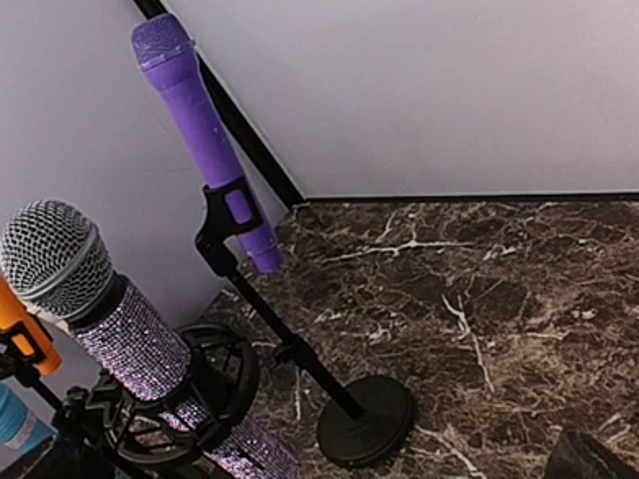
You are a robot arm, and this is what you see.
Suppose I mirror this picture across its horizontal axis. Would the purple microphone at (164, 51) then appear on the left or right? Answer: left
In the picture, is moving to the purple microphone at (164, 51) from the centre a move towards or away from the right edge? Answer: away from
